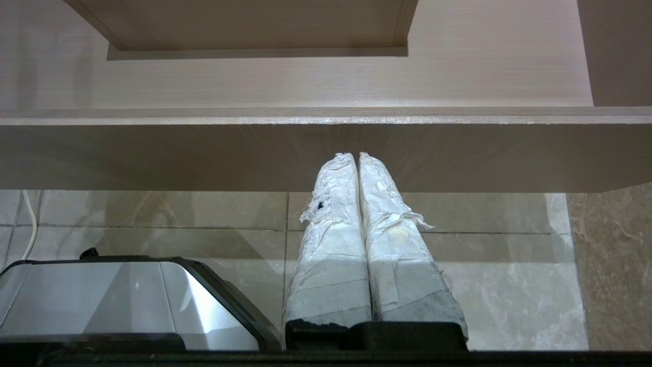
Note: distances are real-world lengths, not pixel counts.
- est. distance pixel (311, 88) to pixel (613, 209): 533 millimeters
- measured distance pixel (525, 339) to pixel (100, 151): 695 millimeters
- depth at pixel (311, 88): 446 millimeters
- closer to viewer pixel (92, 297) vs pixel (100, 151): pixel (100, 151)
